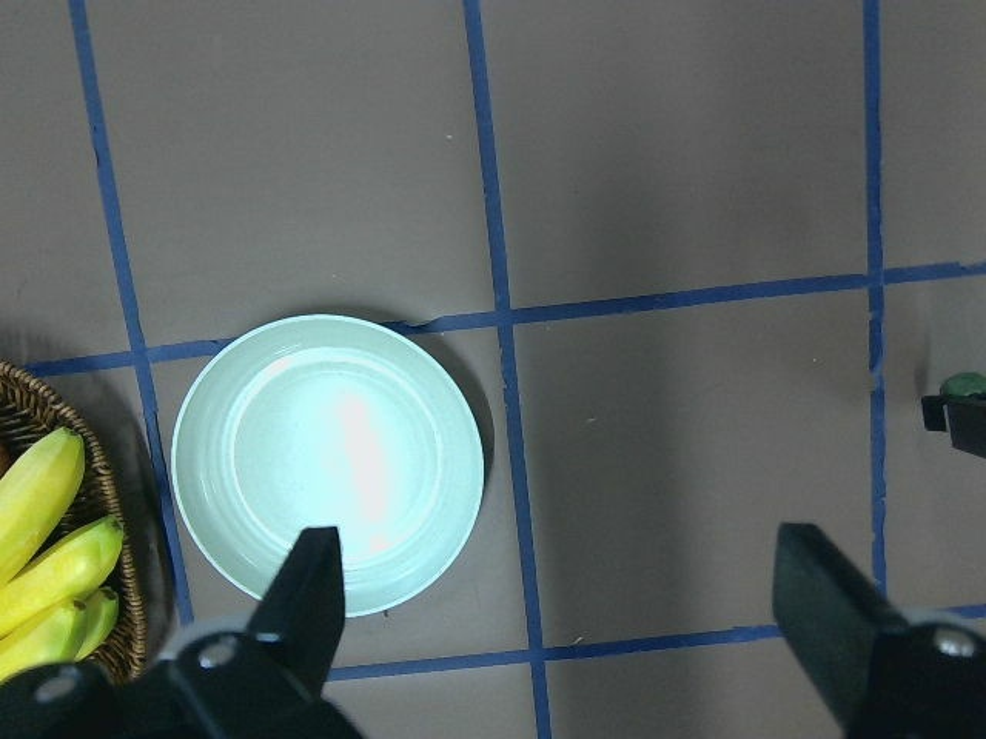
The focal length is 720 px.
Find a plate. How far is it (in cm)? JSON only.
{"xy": [319, 422], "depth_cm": 46.6}
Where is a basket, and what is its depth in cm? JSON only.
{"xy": [33, 408], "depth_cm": 45.6}
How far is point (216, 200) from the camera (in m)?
0.45
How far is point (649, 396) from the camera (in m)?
0.47
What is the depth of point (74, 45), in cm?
43.5
